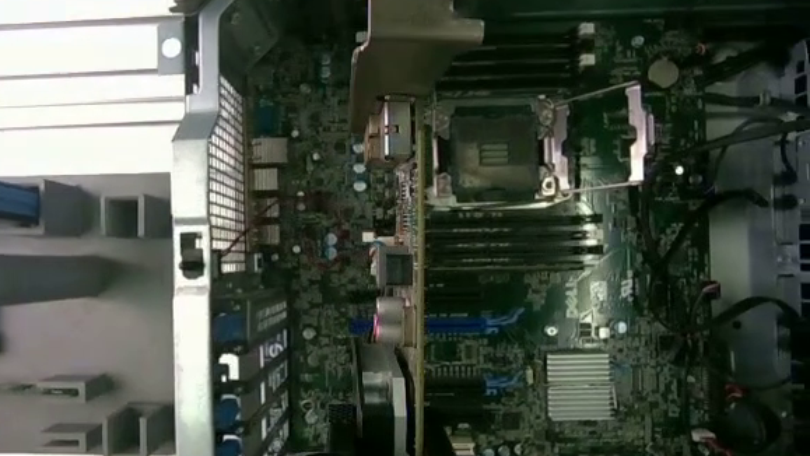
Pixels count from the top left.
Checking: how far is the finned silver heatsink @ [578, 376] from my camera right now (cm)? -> about 36.6 cm
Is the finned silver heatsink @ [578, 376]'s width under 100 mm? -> yes
